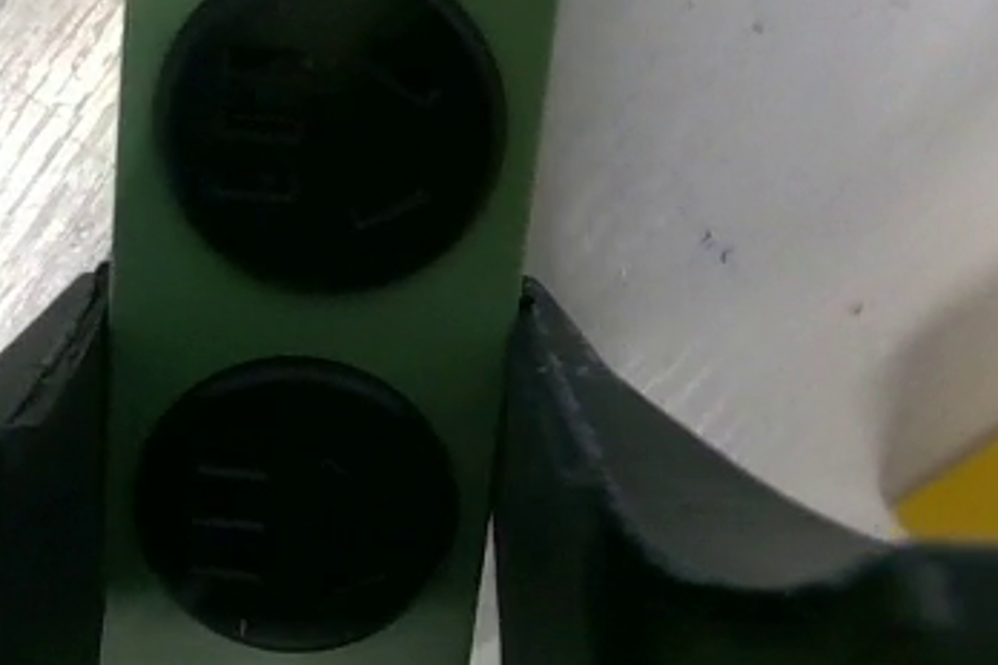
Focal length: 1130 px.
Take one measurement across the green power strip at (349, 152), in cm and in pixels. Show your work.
Physical size ~ 4.3 cm
Endpoints: (120, 138), (535, 164)
Size in the image = sqrt((535 - 120)**2 + (164 - 138)**2) = 416 px
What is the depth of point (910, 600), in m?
0.038
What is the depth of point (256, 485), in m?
0.120
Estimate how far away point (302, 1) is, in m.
0.108
